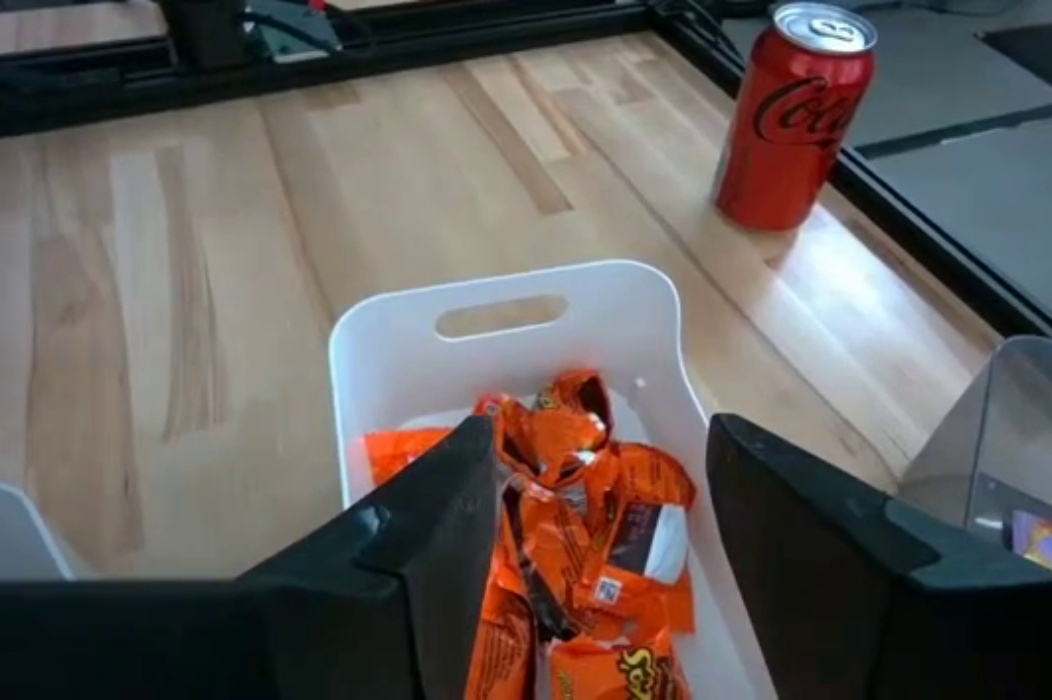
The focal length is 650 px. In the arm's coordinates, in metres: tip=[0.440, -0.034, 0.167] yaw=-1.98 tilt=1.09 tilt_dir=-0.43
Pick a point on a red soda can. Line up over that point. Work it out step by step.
Red soda can: at (809, 70)
Spot straight below the gripper: (577, 668)
Offset right in the picture ≈ 0.122 m
Offset up in the picture ≈ 0.267 m
Picture right, in the arm's axes = (cos(yaw), sin(yaw)) = (cos(-1.98), sin(-1.98)) = (-0.398, -0.917)
Picture up, in the arm's axes = (-sin(yaw), cos(yaw)) = (0.917, -0.398)
Move = offset right × picture right + offset up × picture up = 0.122 × (-0.398, -0.917) + 0.267 × (0.917, -0.398) = (0.196, -0.218) m
Goal = tip + move = (0.440, -0.034) + (0.196, -0.218) = (0.636, -0.252) m
Distance to move = √(0.196² + (-0.218)²) = 0.293 m
Lined up to begin with (within 0.02 m)? 0.293 ≥ 0.02, so no
